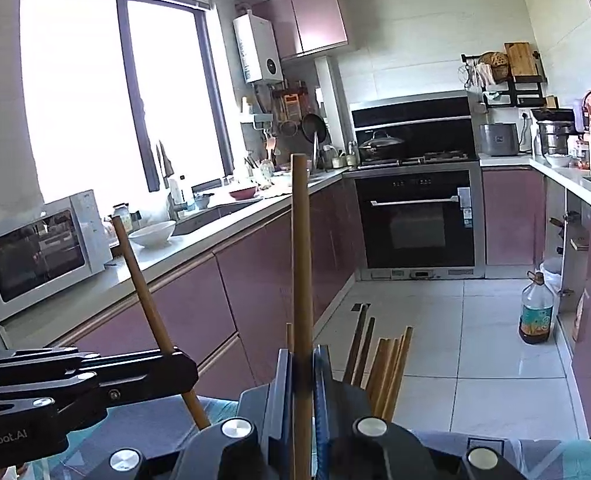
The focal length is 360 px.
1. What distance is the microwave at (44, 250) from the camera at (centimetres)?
80.6 centimetres
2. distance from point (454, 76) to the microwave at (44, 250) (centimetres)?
262.3 centimetres
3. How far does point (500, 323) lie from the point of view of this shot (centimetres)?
161.8 centimetres
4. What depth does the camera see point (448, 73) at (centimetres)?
225.5 centimetres
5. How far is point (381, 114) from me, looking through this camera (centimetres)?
248.6 centimetres
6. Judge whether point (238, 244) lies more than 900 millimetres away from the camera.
yes
